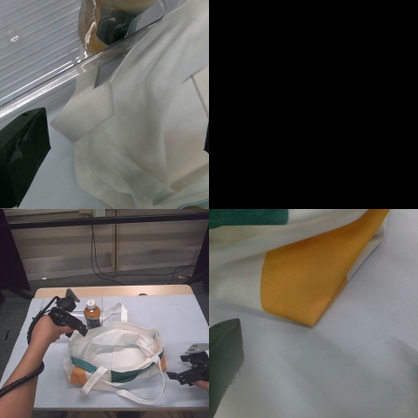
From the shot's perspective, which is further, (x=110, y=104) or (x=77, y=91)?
(x=77, y=91)

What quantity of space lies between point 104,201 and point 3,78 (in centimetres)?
18.2

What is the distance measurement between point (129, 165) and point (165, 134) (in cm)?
7.7

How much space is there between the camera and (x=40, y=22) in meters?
0.21

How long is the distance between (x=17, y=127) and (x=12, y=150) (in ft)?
0.04

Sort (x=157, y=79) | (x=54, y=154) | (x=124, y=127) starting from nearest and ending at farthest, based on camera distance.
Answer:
(x=157, y=79), (x=124, y=127), (x=54, y=154)

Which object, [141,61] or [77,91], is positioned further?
[77,91]

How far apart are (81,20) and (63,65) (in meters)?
0.06

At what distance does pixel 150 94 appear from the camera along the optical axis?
0.17 metres

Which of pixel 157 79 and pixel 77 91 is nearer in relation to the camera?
pixel 157 79

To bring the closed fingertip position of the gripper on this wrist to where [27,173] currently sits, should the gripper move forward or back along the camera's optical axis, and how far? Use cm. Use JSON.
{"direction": "back", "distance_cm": 3.9}

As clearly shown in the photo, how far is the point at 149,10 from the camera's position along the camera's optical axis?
0.23 meters

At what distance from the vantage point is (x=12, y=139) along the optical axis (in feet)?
0.22

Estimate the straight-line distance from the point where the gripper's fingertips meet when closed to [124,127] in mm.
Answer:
87

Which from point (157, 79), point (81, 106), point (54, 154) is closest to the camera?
point (81, 106)

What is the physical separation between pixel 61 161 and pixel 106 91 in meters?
0.13

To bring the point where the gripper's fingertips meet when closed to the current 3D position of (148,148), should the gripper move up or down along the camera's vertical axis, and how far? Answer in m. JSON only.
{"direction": "down", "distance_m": 0.034}

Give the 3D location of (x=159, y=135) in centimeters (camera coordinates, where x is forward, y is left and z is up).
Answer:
(16.8, -5.0, -2.8)

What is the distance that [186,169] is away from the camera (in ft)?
0.77

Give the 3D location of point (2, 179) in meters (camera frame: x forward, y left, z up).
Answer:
(0.064, 0.034, -0.025)

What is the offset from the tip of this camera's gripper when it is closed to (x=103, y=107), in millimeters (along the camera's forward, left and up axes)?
(15, 13, 5)

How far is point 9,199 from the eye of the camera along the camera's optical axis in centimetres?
6.6

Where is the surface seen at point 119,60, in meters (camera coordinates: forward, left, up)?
(0.226, -0.018, 0.053)

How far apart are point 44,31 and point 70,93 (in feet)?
0.25

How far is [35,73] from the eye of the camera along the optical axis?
21.6cm

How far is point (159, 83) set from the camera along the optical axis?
0.17 metres

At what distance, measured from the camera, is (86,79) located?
22.1 cm
